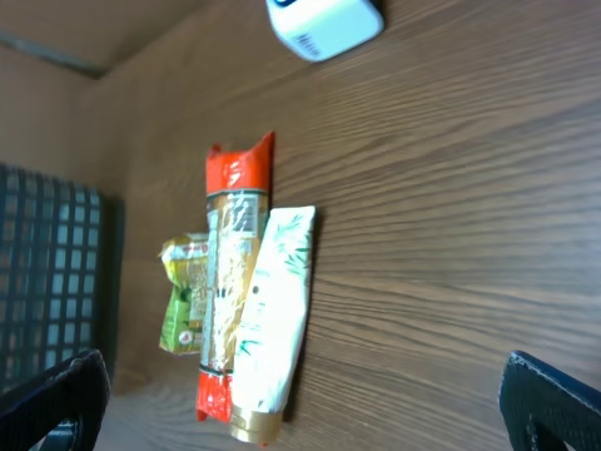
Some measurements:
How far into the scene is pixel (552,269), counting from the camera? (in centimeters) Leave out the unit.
24.8
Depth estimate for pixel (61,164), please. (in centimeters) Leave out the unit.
95.2
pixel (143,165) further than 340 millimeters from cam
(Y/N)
Y
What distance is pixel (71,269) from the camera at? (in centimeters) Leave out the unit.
61.5
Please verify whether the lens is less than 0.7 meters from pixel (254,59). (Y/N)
Y
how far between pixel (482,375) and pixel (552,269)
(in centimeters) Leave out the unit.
8.3
